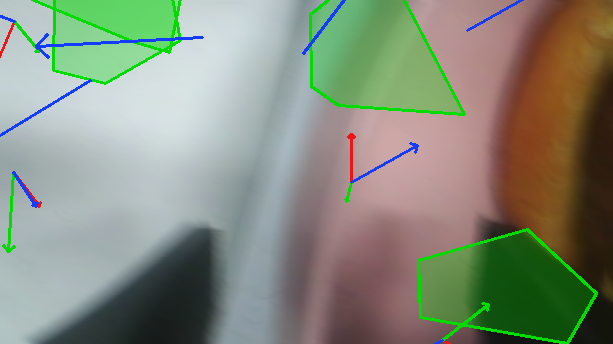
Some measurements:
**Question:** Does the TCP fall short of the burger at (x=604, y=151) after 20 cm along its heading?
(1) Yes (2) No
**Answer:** 2

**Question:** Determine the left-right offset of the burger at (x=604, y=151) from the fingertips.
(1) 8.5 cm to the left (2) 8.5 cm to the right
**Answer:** 2

